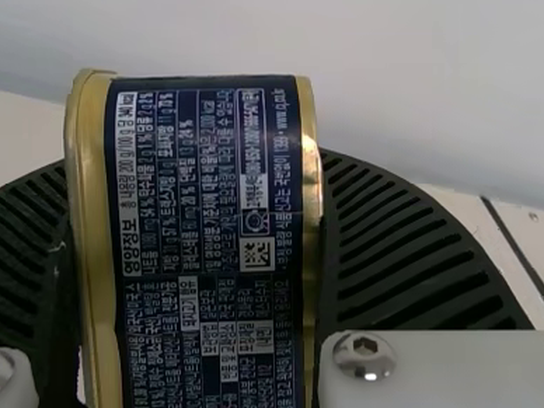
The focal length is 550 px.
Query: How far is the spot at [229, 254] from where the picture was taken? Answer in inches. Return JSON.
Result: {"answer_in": 4.1}
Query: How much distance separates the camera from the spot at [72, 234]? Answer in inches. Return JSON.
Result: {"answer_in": 4.0}
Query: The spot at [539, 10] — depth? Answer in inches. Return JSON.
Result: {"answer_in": 22.0}
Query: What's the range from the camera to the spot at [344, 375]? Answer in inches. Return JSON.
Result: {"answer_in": 2.7}
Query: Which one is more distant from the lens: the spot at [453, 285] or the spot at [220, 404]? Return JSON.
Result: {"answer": "spot at [220, 404]"}
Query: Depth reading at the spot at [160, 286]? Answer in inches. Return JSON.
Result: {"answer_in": 4.1}
